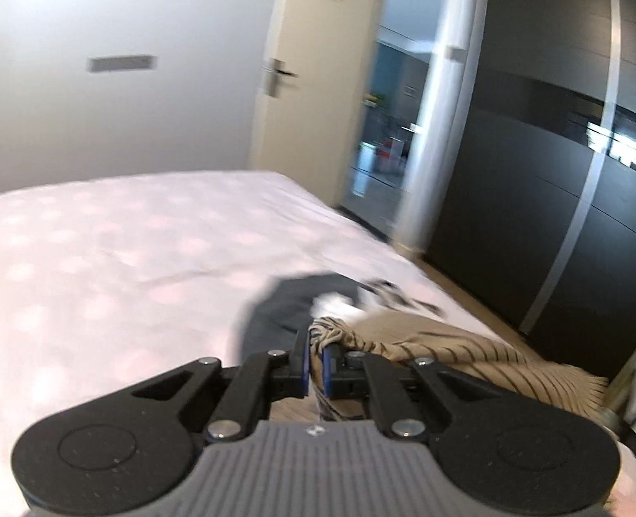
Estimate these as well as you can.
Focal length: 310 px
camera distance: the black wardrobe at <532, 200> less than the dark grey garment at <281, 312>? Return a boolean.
False
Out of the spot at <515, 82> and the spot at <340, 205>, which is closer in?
spot at <515, 82>
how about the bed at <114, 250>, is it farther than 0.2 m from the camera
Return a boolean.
True
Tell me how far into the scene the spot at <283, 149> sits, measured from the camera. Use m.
2.03
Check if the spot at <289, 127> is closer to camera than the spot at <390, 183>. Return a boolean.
True
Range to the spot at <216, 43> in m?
1.52
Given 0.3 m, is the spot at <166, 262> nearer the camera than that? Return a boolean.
False
